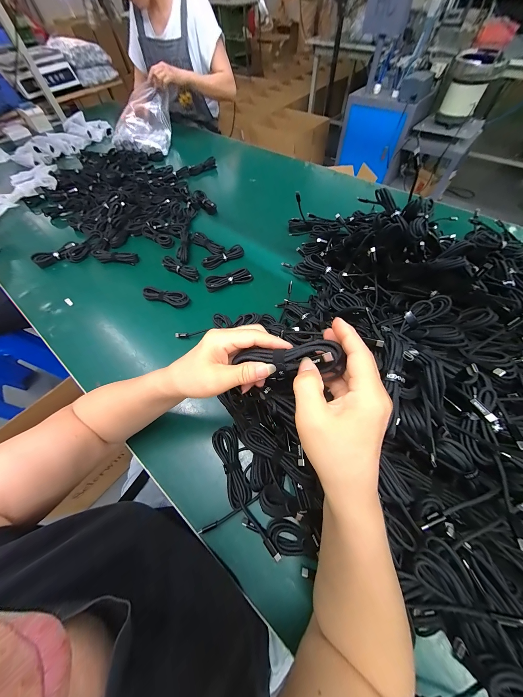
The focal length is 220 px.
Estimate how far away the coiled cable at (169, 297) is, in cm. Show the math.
Opposite edges: (142, 294), (190, 302)
Actual span ≈ 11.0 cm
Span in the image = √((190 - 142)² + (302 - 294)²) = 49 px
Depth = focal length × actual span / span in the image = 220 × 11.0 / 49 = 49.4 cm
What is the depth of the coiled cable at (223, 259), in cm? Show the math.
Opposite edges: (202, 266), (243, 249)
Actual span ≈ 11.4 cm
Span in the image = √((243 - 202)² + (266 - 249)²) = 44 px
Depth = focal length × actual span / span in the image = 220 × 11.4 / 44 = 57.0 cm
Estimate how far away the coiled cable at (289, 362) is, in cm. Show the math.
Opposite edges: (232, 360), (346, 360)
Actual span ≈ 10.8 cm
Span in the image = 346 - 232 = 114 px
Depth = focal length × actual span / span in the image = 220 × 10.8 / 114 = 20.8 cm
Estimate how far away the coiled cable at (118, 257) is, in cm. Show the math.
Opposite edges: (93, 256), (139, 260)
Actual span ≈ 12.3 cm
Span in the image = √((139 - 93)² + (260 - 256)²) = 46 px
Depth = focal length × actual span / span in the image = 220 × 12.3 / 46 = 58.8 cm
